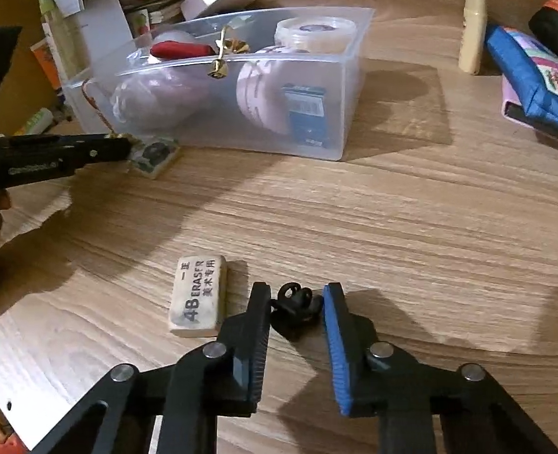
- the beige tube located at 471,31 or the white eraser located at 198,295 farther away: the beige tube
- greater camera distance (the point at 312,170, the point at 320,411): the point at 312,170
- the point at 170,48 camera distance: 17 cm
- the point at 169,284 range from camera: 15 cm
